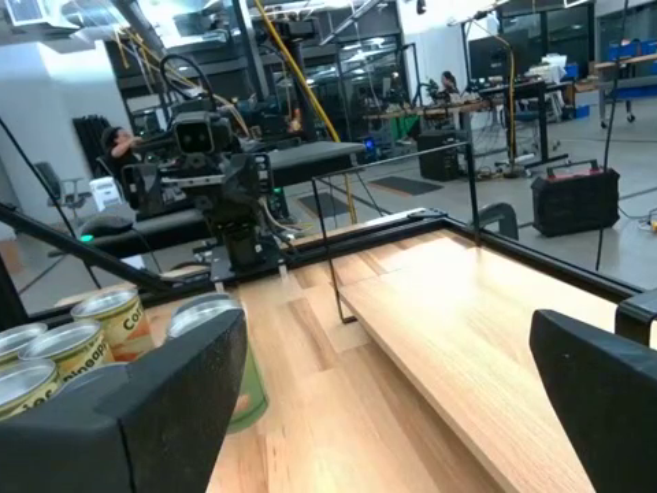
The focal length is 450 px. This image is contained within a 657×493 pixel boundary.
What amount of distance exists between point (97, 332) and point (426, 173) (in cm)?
464.5

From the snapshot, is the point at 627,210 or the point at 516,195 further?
the point at 516,195

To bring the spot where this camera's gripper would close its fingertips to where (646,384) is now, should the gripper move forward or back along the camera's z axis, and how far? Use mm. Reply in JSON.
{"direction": "back", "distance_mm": 40}

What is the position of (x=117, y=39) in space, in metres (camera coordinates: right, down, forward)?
(-2.058, -2.024, 4.417)

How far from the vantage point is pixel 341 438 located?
0.354 m

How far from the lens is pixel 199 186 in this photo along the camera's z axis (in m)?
0.582

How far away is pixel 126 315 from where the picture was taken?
0.472 m

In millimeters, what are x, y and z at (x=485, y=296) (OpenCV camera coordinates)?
(164, 52, 454)

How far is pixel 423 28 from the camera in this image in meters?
4.628

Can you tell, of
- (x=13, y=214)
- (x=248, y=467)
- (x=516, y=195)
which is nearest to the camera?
(x=248, y=467)

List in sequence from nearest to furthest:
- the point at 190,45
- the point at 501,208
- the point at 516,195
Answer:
1. the point at 501,208
2. the point at 516,195
3. the point at 190,45

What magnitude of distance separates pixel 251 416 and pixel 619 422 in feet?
1.187

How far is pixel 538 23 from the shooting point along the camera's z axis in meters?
4.494

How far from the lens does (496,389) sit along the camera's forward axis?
1.019 ft

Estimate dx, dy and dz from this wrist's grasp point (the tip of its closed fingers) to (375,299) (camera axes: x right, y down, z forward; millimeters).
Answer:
(36, 39, 377)

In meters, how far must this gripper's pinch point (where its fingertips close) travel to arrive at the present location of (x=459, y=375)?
0.254

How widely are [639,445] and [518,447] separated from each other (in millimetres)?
217

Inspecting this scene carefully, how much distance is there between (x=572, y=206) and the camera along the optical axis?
2656 millimetres

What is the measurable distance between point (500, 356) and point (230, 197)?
351 mm

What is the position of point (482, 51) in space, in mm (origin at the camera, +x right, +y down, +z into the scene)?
(1568, -1985, 4419)

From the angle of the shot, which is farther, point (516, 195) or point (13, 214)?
point (516, 195)

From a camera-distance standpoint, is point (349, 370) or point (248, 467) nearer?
point (248, 467)

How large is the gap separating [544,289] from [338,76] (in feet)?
15.034

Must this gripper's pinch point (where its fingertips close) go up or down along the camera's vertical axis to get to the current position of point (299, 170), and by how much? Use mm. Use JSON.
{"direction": "up", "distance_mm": 210}

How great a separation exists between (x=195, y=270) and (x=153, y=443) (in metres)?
0.817

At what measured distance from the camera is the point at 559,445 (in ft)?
0.826

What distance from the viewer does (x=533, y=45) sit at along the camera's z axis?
4.523 meters
